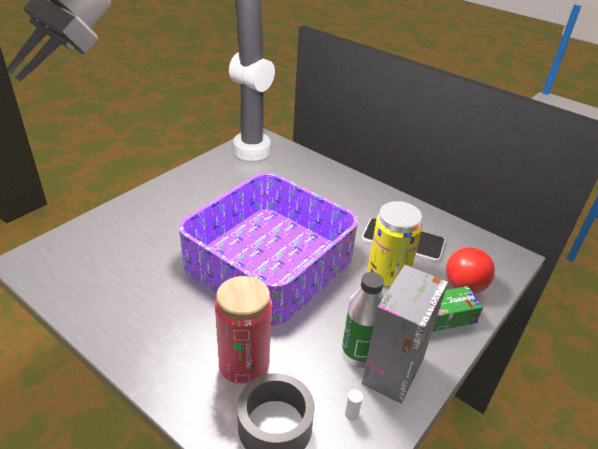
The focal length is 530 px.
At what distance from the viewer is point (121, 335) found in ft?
2.670

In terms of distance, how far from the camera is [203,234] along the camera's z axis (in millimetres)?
959

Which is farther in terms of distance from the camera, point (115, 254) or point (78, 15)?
point (115, 254)

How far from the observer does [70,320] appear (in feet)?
2.727

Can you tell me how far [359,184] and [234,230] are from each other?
0.316 metres

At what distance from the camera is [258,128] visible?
3.918 feet

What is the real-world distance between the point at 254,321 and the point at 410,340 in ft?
0.652

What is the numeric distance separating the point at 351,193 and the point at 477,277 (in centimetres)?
35.9

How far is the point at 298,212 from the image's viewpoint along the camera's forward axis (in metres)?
1.032

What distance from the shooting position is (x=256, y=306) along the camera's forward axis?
0.675m

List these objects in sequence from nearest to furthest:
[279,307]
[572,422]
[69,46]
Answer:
[69,46] < [279,307] < [572,422]

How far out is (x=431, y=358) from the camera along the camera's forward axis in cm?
81.1

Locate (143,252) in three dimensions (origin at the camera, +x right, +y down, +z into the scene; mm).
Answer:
(-282, 50, 963)

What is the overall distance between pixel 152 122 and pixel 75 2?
2.174 meters

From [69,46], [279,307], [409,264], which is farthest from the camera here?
[409,264]

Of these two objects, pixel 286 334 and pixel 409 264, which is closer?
pixel 286 334

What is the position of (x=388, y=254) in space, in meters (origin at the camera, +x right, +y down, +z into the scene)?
(0.148, 0.050, 0.880)

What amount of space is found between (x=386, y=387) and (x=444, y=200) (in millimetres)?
661

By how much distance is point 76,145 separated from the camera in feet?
8.500

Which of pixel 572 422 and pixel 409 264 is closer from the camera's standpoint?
pixel 409 264

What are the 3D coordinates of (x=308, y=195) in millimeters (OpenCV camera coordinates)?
(18, -55, 990)

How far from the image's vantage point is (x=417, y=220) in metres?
0.857

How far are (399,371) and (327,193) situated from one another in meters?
0.510
